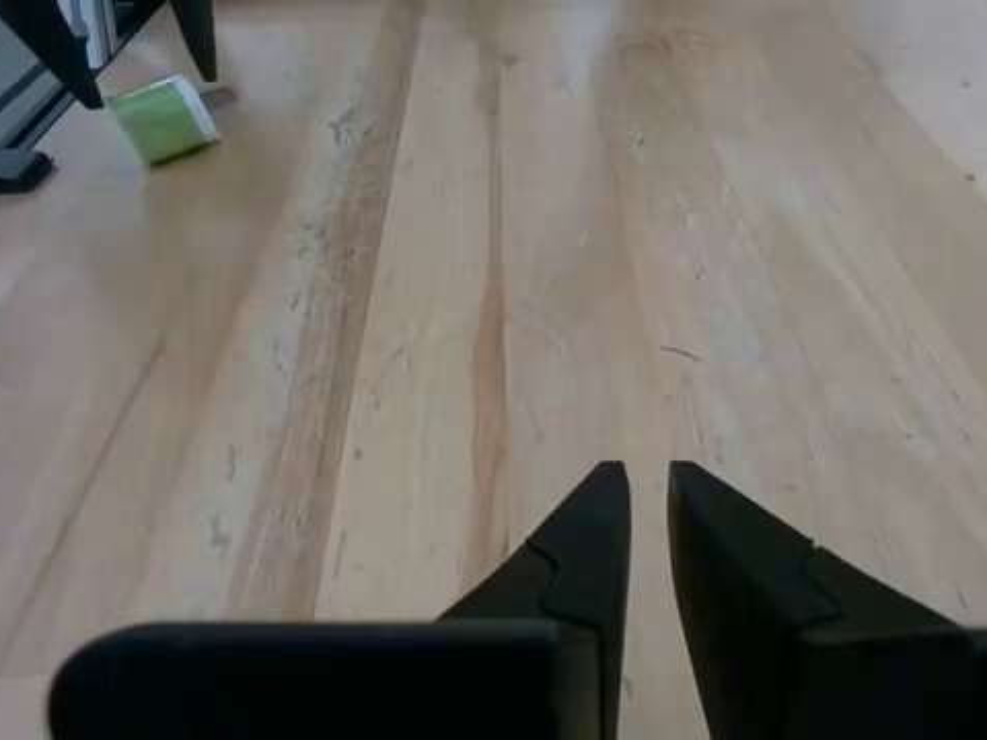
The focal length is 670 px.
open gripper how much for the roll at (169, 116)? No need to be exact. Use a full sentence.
The span of the roll at (169, 116) from edge to edge is 36 mm.
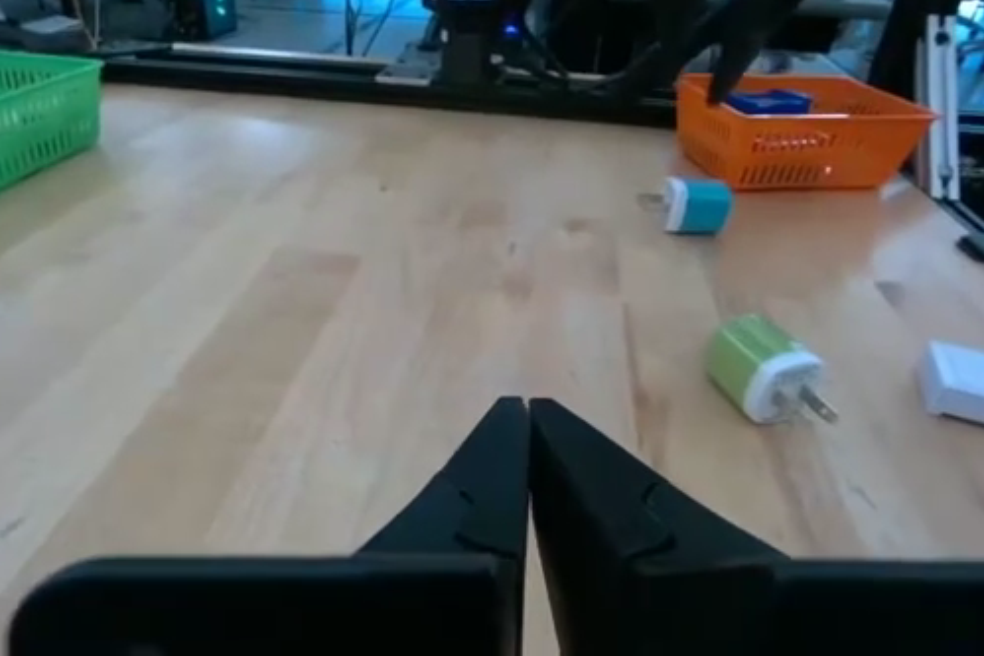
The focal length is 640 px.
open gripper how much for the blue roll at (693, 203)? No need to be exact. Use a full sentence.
The span of the blue roll at (693, 203) from edge to edge is 38 mm.
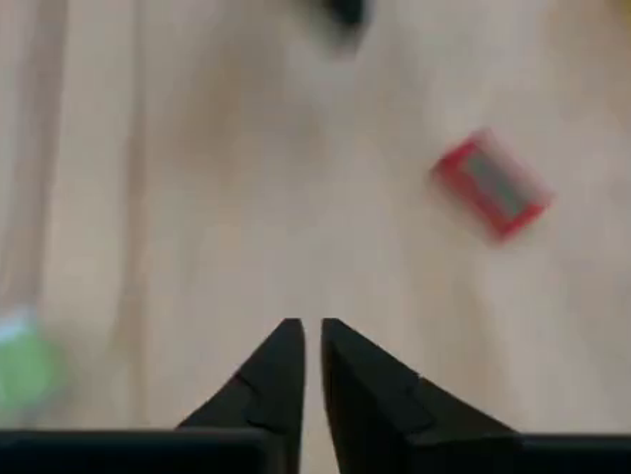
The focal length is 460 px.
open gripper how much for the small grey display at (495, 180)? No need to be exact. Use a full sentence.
The span of the small grey display at (495, 180) from edge to edge is 63 mm.
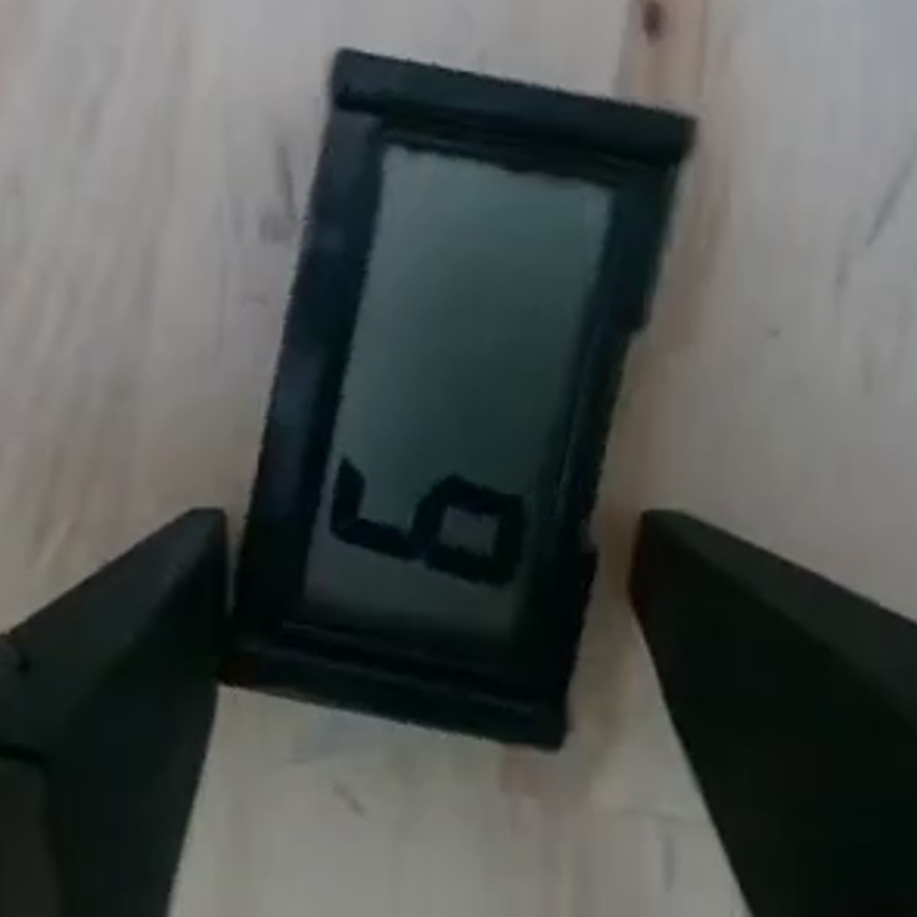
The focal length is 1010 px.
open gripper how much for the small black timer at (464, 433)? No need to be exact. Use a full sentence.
The span of the small black timer at (464, 433) from edge to edge is 29 mm.
